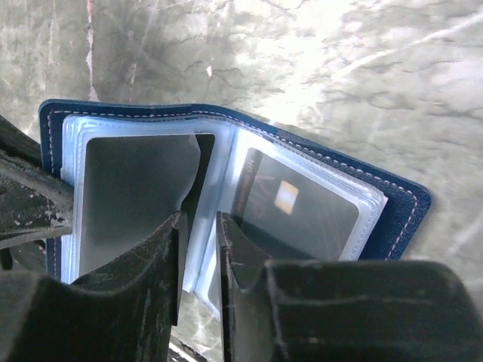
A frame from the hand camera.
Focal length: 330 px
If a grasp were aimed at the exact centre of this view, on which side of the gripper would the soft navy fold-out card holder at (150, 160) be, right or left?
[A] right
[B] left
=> B
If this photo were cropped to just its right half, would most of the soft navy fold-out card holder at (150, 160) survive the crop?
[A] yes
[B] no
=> B
